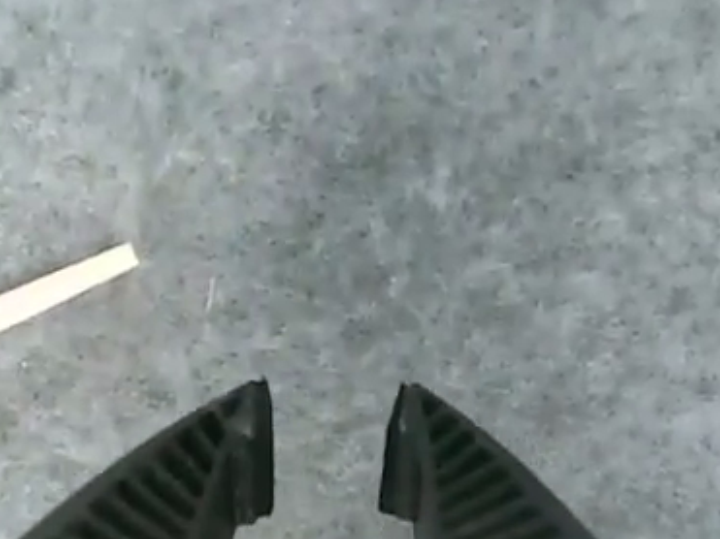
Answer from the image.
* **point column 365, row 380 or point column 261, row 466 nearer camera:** Point column 261, row 466.
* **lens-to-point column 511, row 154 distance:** 154 mm.
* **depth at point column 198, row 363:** 157 mm.
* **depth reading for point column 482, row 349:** 155 mm.
